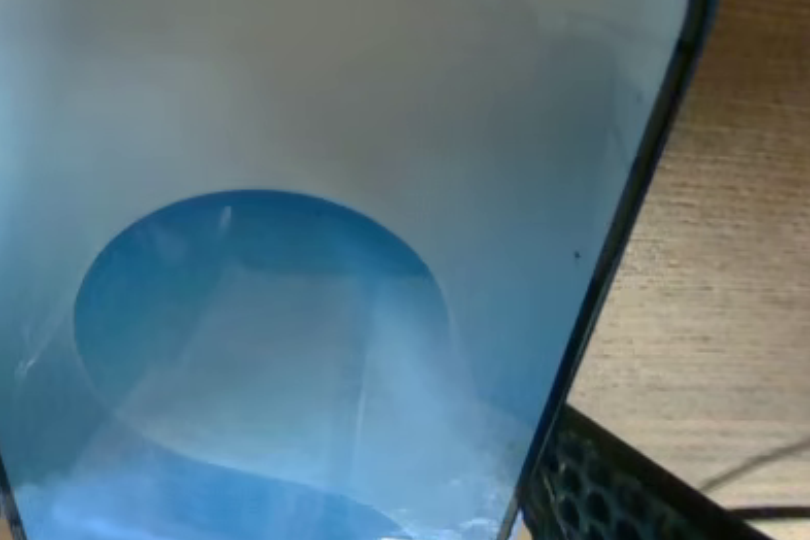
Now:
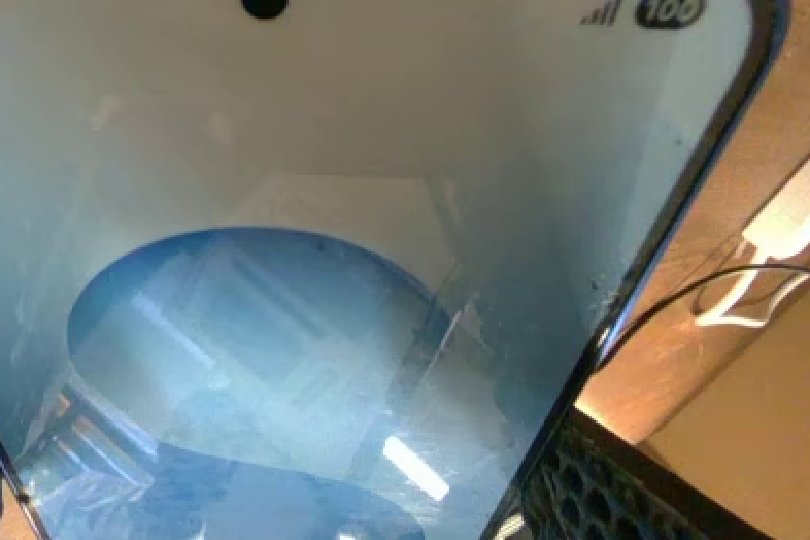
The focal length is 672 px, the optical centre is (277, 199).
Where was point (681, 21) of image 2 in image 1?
moved
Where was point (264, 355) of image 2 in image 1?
moved
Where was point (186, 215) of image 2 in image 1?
moved
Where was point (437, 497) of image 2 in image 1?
moved
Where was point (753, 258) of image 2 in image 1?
out of view
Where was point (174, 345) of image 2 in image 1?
moved
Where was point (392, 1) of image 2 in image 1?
moved
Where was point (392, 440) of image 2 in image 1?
moved
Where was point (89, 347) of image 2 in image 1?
moved
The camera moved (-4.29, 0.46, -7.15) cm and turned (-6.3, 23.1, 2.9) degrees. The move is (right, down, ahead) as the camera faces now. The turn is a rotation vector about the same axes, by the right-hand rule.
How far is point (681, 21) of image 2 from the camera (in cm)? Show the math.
Same point in image 1: it moved, so can't triangulate
Depth ≈ 5.3 cm
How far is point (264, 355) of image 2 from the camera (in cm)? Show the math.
Same point in image 1: it moved, so can't triangulate
Depth ≈ 7.7 cm
